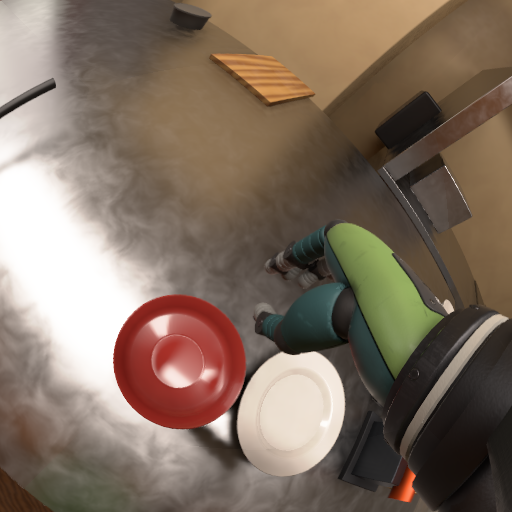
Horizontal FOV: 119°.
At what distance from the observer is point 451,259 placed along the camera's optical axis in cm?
124.8

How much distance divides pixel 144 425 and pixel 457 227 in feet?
7.89

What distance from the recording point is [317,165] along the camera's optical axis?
2.323ft

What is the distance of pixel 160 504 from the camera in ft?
0.67

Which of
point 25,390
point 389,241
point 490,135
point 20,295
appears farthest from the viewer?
point 490,135

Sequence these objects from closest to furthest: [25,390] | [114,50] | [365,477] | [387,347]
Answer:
[387,347] → [25,390] → [365,477] → [114,50]

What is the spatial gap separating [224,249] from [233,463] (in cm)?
36.1

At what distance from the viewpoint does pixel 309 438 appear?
0.36 meters

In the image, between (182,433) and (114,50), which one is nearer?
(182,433)

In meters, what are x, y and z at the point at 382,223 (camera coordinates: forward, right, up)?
(0.815, 0.462, 0.119)

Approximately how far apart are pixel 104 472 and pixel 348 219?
78.9cm

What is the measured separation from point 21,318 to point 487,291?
3.08 metres

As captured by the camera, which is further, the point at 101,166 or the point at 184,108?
the point at 184,108

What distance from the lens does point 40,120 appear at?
0.981ft

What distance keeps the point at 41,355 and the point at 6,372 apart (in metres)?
0.07

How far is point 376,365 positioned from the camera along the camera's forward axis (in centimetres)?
6.8

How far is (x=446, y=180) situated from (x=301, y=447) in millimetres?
1378

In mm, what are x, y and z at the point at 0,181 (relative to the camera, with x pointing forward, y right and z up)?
(235, -422, 123)

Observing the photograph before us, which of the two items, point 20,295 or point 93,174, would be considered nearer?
point 20,295

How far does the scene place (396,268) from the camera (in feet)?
0.29

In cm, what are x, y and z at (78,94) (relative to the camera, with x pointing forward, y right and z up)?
(36.1, -39.3, 35.7)

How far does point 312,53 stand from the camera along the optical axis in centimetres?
100.3

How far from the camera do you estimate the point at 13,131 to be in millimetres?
261
